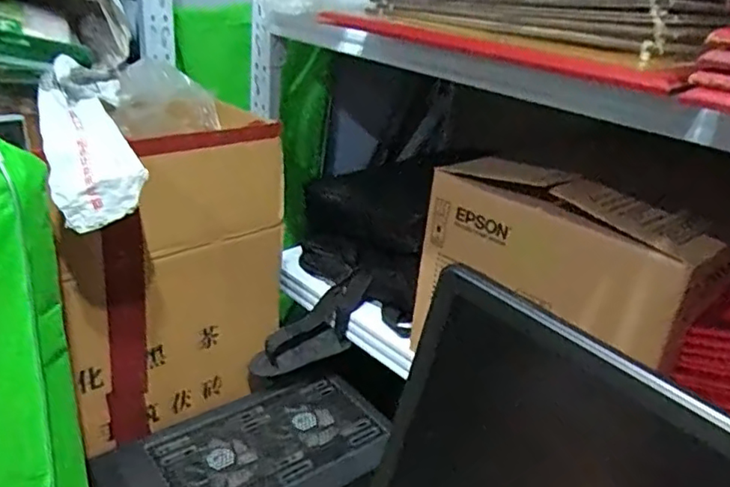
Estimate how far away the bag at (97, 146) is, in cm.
67.6
